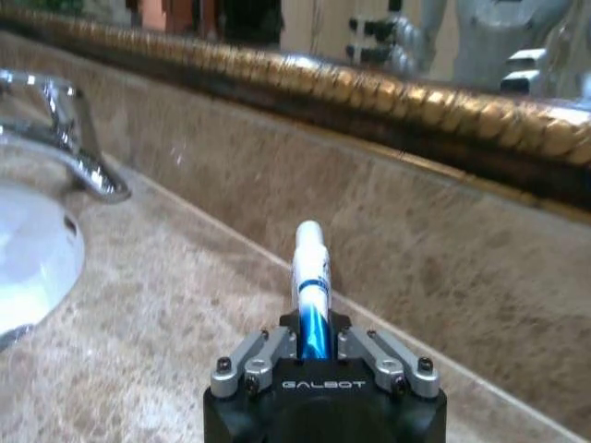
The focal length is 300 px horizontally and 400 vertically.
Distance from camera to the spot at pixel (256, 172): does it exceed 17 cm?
yes
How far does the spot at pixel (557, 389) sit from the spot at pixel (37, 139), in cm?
61.6
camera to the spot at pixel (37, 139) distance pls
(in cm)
40.8
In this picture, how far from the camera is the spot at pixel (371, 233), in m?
0.298
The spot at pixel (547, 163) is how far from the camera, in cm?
20.5
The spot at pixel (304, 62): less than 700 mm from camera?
yes
